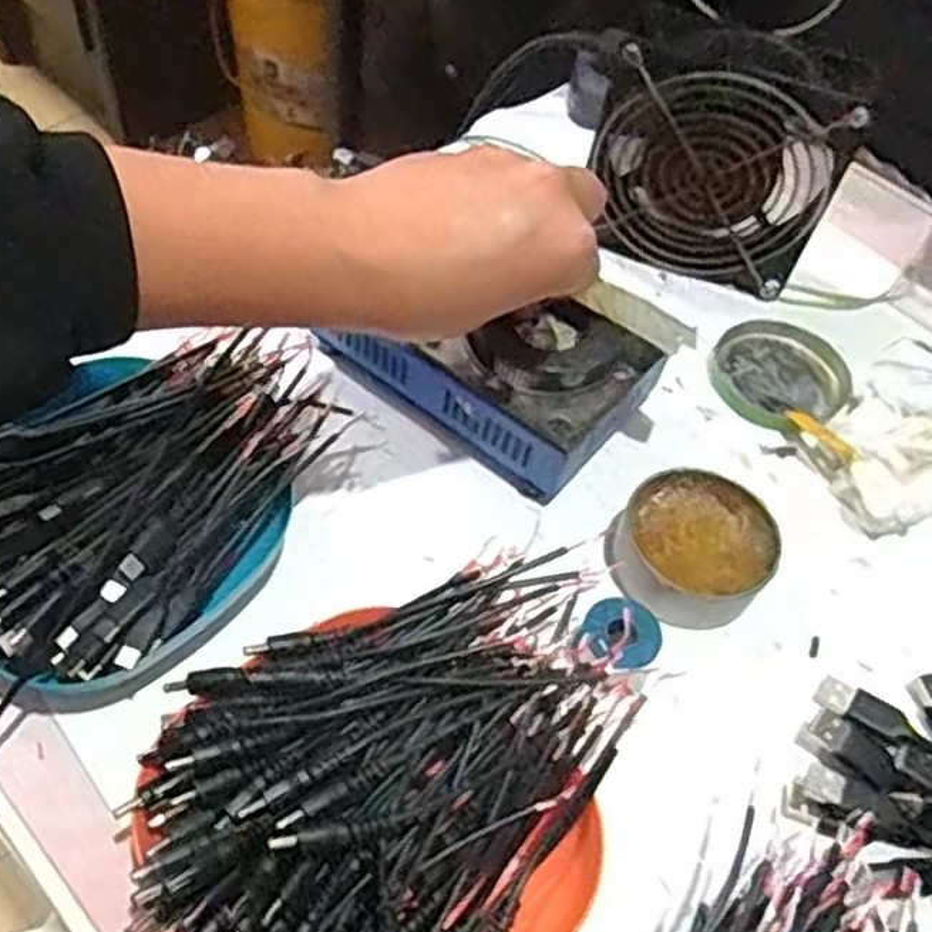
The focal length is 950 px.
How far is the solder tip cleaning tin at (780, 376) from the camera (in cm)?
48.5
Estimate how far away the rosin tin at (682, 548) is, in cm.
40.8
